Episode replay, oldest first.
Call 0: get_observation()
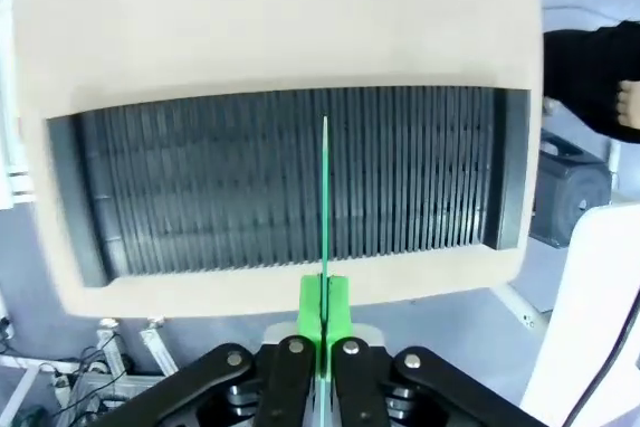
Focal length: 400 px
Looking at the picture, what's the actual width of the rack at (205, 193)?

Approx. 0.177m.

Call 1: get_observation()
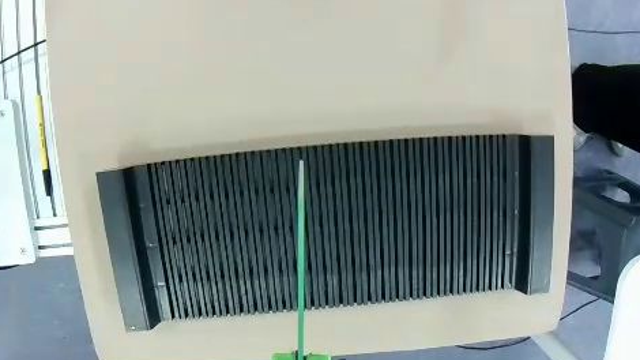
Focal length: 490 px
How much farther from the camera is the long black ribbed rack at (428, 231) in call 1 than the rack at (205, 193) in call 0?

0.133m.

